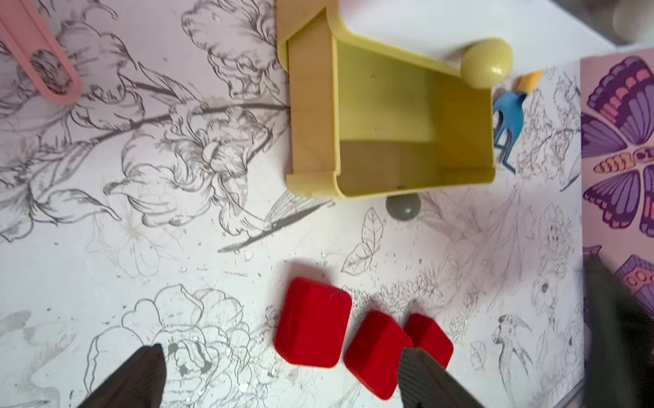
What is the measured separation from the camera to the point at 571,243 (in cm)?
61.2

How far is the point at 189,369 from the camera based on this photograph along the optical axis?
19.9 cm

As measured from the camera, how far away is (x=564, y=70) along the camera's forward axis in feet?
1.874

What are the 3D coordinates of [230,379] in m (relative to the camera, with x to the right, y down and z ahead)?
(-0.072, 0.121, 0.217)

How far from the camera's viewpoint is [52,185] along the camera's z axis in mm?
148

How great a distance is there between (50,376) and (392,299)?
0.276 meters

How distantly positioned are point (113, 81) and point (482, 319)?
18.48 inches

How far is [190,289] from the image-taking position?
0.646ft

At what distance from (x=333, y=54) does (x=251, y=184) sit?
0.101m

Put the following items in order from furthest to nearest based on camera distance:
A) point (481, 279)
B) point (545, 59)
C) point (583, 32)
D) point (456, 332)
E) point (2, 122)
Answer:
1. point (481, 279)
2. point (456, 332)
3. point (545, 59)
4. point (583, 32)
5. point (2, 122)

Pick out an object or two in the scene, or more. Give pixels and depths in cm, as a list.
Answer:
- pink comb [7, 18]: 13.0 cm
- red boxes [312, 321]: 23.2 cm
- yellow bottom drawer [404, 130]: 31.8 cm

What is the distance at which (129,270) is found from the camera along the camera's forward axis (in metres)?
0.174

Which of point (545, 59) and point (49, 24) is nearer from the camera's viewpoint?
point (49, 24)

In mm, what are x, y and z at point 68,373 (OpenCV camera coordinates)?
(-148, 92, 157)

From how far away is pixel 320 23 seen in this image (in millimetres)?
195

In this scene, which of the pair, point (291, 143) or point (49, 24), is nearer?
point (49, 24)

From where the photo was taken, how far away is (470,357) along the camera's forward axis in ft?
1.362

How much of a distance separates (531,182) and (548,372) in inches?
11.82
